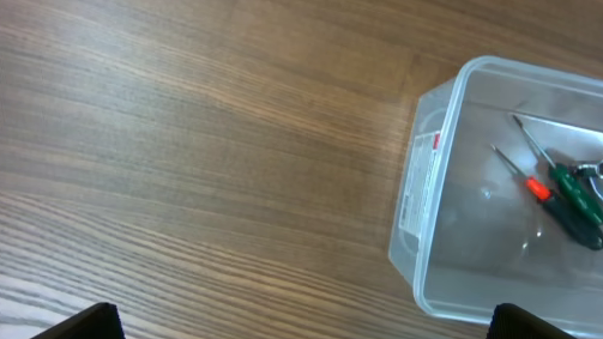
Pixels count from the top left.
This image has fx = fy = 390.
- Looking at this photo, what's the depth of the surface at (513, 325)? A rough figure will do.
- about 8 centimetres
- need distance the surface at (391, 173) to the surface at (58, 302)
A rough figure will do.
- about 32 centimetres
- So how far away from us is the surface at (391, 173) in this picture? A rough figure will do.
- about 36 centimetres
